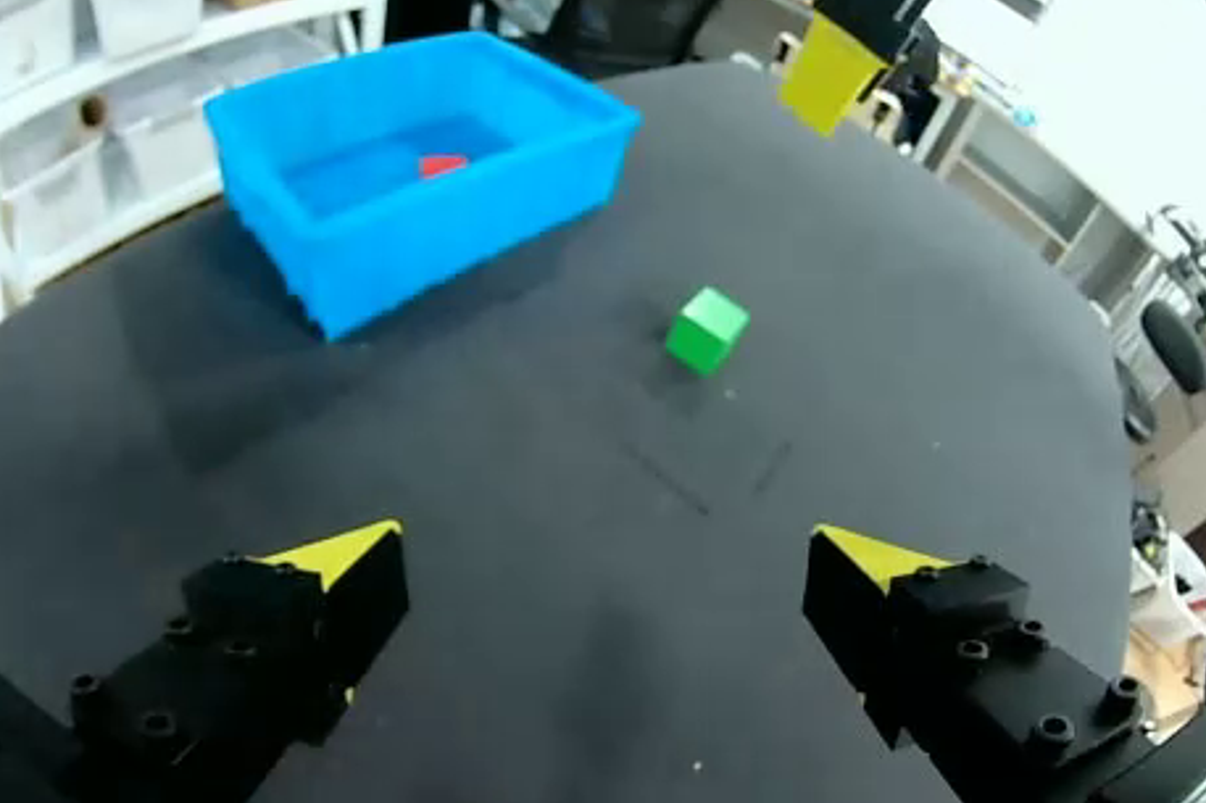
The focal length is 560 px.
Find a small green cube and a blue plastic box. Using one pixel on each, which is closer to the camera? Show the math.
Small green cube: pixel (714, 322), depth ~ 28.5 cm
Blue plastic box: pixel (327, 143), depth ~ 33.6 cm
Depths: 28.5 < 33.6
Closer: small green cube
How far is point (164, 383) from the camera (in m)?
0.20
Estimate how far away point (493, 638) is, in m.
0.18
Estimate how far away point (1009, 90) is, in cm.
203.5
